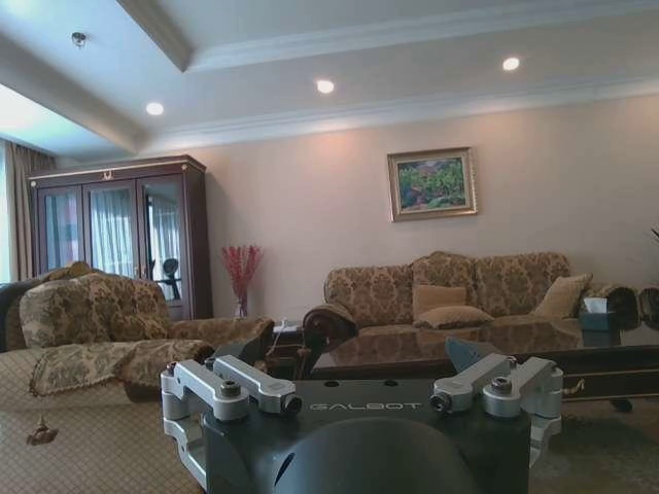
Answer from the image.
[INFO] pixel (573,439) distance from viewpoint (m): 1.90
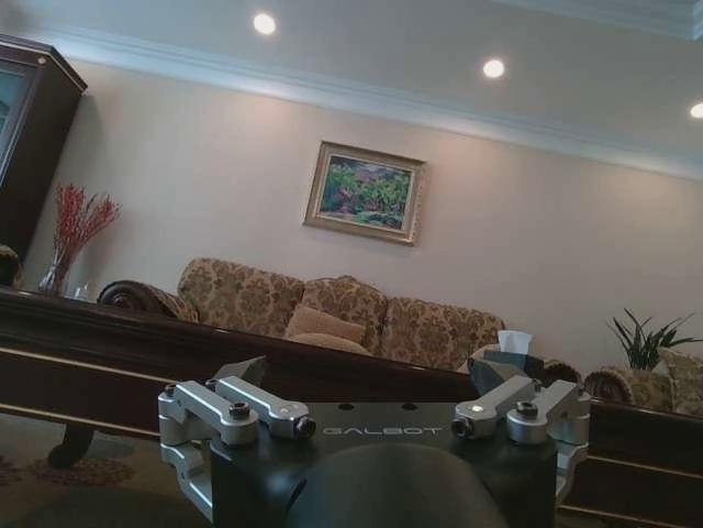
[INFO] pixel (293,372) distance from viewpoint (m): 0.75
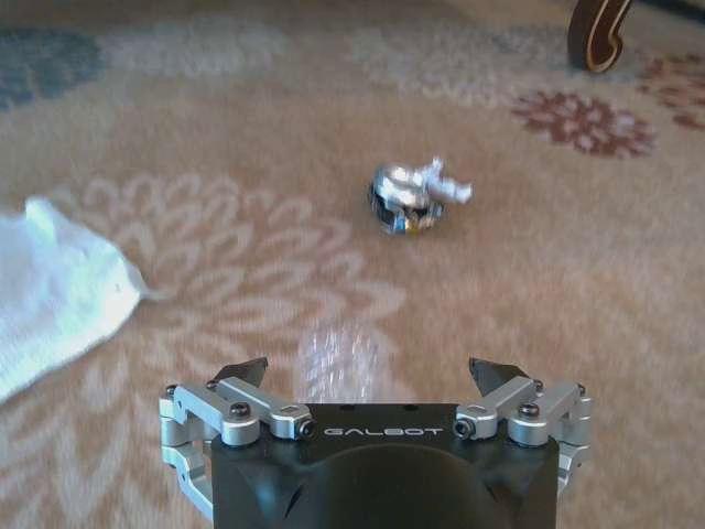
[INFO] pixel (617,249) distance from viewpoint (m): 0.43
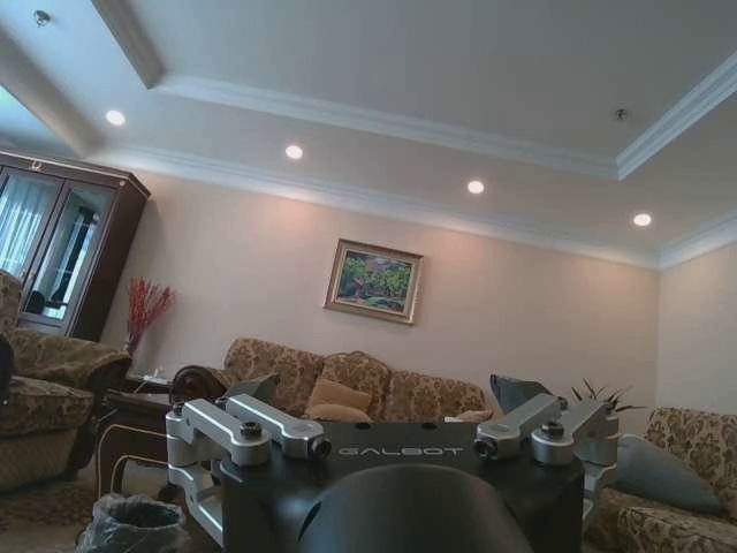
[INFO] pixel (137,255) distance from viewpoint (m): 3.92
